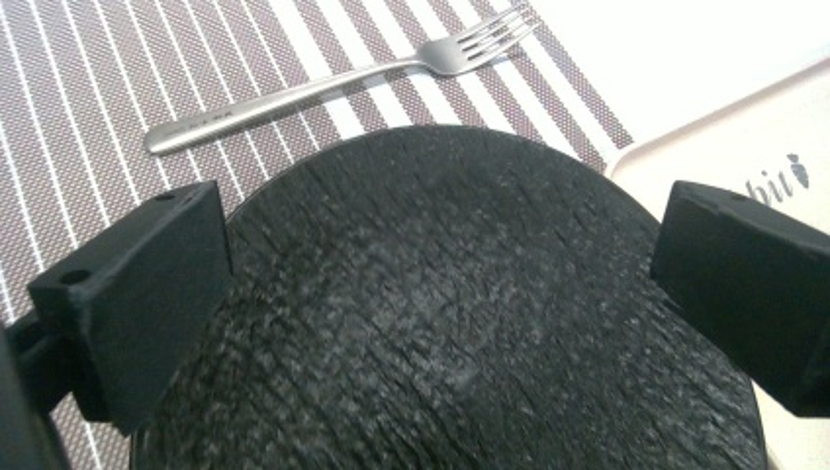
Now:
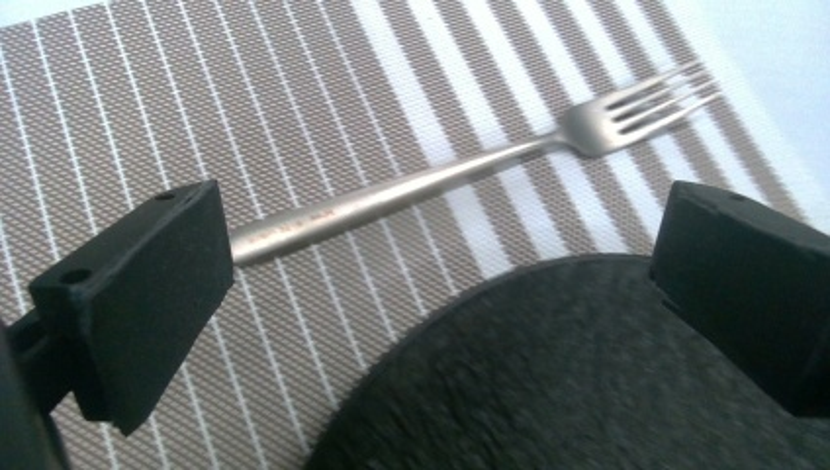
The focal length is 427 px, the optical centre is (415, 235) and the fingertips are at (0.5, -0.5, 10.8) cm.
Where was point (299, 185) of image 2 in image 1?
[204, 93]
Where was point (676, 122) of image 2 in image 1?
[513, 48]
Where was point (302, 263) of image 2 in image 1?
[208, 153]
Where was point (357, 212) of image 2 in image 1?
[252, 115]
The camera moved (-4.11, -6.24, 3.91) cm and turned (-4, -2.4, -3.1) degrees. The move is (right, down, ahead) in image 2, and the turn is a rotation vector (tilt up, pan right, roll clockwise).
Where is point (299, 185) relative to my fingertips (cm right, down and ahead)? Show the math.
In image 1: (204, 93)
Lens distortion: small
Without the rotation = (204, 93) rotated by (4, 2.4, 3.1) degrees = (229, 51)
Parallax in y = 51 - 185 = -134 px
Pixels from centre = 51 - 235 = -184 px
Depth = (focal length × move down - pixels from centre × move ahead) / parallax = (427 × (-6.24) - (-184) × 3.91) / (-134) = (-2664.48 - (-719.44)) / (-134) = -1945.04 / (-134) = 14.5 cm
Right of the camera = (x - centre x) × depth / focal length = (299 - 415) × 14.5 / 427 = -3.9 cm
Down from the camera = (y - centre y) × depth / focal length = (185 - 235) × 14.5 / 427 = -1.7 cm
Offset = (right, down, depth) - fingertips = (-3.9, -1.7, 14.5) - (0.5, -0.5, 10.8) = (-4.4, -1.2, 3.7) cm
Between the fingers? no
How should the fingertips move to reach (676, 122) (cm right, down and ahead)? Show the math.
In image 1: (513, 48)
Lens distortion: small
Without the rotation = (513, 48) rotated by (4, 2.4, 3.1) degrees = (547, 15)
Parallax in x = 547 - 676 = -129 px
Pixels from centre = 547 - 415 = 132 px
Depth = (focal length × move right - pixels from centre × move ahead) / parallax = (427 × (-4.11) - 132 × 3.91) / (-129) = (-1754.97 - 516.12) / (-129) = -2271.09 / (-129) = 17.6 cm
Right of the camera = (x - centre x) × depth / focal length = (676 - 415) × 17.6 / 427 = 10.8 cm
Down from the camera = (y - centre y) × depth / focal length = (122 - 235) × 17.6 / 427 = -4.7 cm
Offset = (right, down, depth) - fingertips = (10.8, -4.7, 17.6) - (0.5, -0.5, 10.8) = (10.3, -4.2, 6.8) cm
Between the fingers? no
